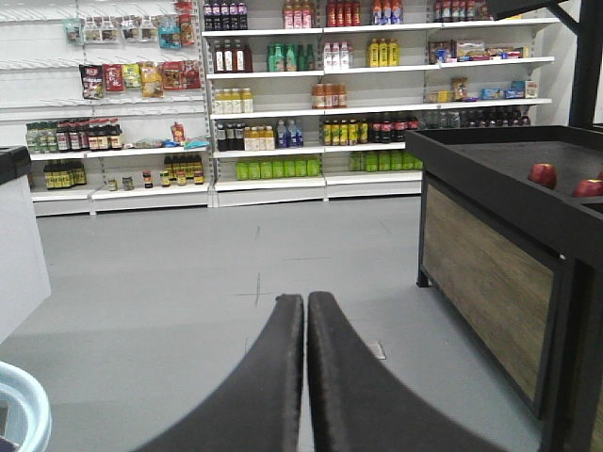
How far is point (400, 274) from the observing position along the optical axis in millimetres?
2439

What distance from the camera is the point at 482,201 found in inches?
55.11

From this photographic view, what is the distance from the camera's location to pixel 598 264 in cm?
94.1

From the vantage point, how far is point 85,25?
3699 mm

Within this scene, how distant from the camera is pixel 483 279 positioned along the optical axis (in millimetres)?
1573

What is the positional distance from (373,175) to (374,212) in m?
0.534

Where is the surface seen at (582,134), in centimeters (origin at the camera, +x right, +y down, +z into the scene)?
(119.4, -32.5, 197.5)

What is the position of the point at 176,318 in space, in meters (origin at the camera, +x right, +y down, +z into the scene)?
(-0.547, 0.482, 2.097)

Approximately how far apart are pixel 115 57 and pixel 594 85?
3355mm

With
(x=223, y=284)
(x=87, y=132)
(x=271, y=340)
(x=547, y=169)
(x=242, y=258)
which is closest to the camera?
(x=271, y=340)

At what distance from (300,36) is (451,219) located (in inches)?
98.72

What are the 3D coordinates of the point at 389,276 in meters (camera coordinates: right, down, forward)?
(0.470, 0.339, 2.420)

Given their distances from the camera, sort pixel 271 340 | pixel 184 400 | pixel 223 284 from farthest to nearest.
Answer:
pixel 223 284, pixel 184 400, pixel 271 340

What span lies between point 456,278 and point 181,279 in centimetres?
142.0

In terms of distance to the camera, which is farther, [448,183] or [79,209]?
[79,209]

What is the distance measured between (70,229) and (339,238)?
197.5cm

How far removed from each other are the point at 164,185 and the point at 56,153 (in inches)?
34.20

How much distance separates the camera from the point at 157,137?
4000 mm

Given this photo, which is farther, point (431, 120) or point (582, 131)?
point (431, 120)

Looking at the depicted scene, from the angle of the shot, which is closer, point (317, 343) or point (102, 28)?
point (317, 343)

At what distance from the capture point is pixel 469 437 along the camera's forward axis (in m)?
0.061

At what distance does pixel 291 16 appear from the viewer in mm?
3593

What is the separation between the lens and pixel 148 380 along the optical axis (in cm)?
168.3
